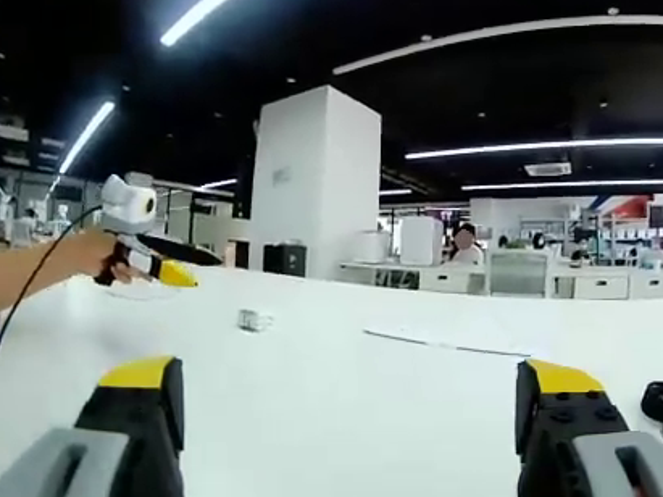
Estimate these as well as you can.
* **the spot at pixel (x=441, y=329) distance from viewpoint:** 597 mm.
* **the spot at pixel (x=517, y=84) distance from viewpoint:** 2952 mm.
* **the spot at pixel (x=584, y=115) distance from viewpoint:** 3181 mm.
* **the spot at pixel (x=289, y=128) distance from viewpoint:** 3558 mm.
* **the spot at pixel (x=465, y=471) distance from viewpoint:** 180 mm.
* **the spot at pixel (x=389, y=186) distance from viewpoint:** 5182 mm.
